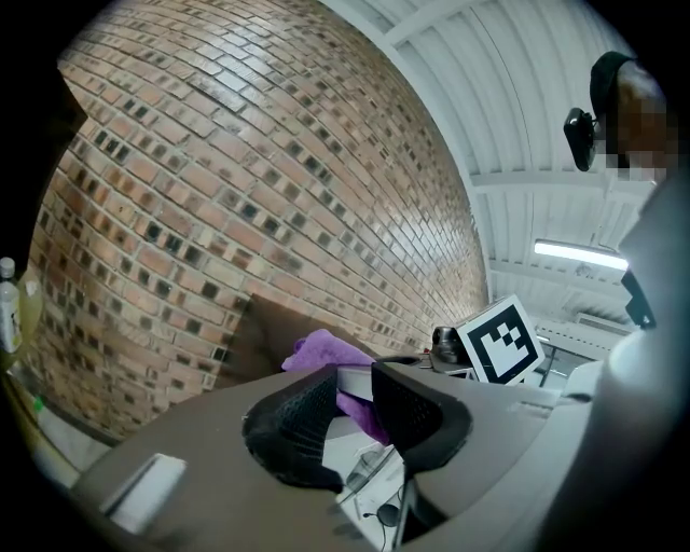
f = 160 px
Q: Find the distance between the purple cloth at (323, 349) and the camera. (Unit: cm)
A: 17.3 centimetres
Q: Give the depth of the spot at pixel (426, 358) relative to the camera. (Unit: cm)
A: 15.7 centimetres
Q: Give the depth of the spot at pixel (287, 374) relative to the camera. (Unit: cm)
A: 8.5 centimetres
